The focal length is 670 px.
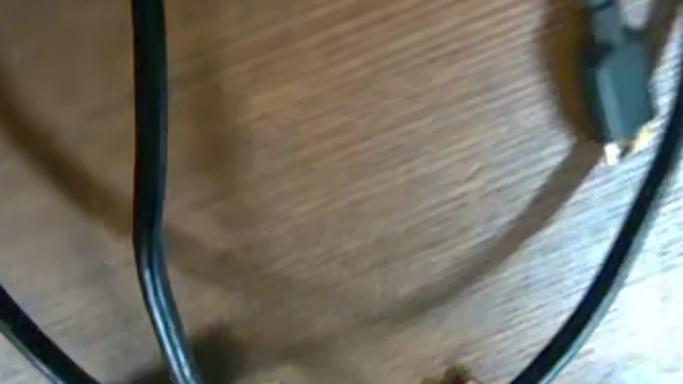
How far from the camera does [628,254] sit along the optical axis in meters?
0.168

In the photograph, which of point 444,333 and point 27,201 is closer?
point 27,201

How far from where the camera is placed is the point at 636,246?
16.8cm

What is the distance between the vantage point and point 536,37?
15.6 centimetres

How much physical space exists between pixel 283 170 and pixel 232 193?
0.013 meters

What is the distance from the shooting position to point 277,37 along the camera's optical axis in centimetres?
14.5

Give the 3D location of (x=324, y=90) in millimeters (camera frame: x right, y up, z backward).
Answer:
(-4, 23, -150)

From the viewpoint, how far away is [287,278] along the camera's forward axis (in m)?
0.160

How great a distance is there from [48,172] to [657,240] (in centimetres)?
15.1

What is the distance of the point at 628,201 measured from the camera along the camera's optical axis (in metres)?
0.171

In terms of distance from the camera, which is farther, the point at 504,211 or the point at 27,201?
the point at 504,211

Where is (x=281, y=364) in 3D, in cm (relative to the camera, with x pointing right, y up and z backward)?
(-1.5, -4.4, -16.6)

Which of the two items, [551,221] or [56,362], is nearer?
[56,362]

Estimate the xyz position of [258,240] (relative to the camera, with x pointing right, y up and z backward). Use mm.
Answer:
(-20, -11, -156)

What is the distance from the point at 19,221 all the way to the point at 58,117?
0.084ft

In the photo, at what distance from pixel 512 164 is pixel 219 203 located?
71 millimetres

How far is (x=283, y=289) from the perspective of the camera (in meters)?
0.161

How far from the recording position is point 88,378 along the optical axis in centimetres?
15.1

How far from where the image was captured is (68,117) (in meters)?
0.141

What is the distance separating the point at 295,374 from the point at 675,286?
104 millimetres

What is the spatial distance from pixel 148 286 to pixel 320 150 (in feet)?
0.161
